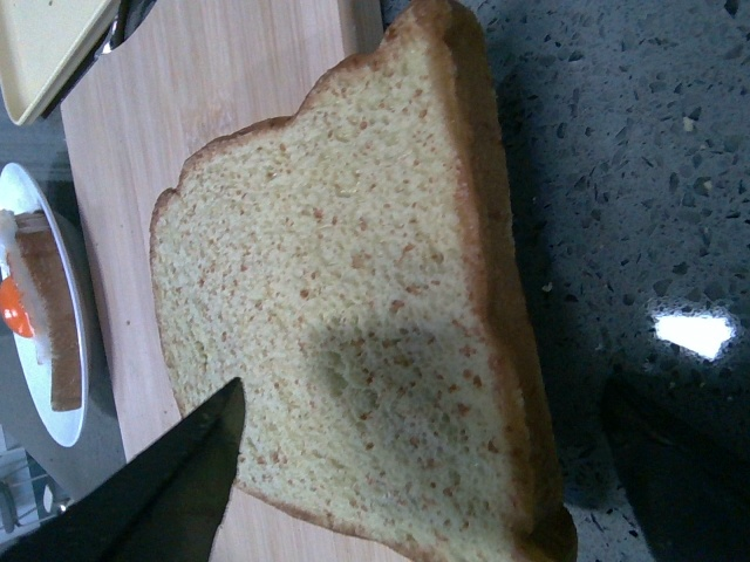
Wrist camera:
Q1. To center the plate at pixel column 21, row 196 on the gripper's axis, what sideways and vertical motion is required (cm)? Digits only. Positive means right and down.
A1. [-24.7, 3.3]

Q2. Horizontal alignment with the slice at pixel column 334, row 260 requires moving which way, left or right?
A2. left

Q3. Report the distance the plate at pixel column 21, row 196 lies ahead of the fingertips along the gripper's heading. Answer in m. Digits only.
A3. 0.223

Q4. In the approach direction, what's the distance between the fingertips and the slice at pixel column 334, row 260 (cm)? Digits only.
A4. 1.9

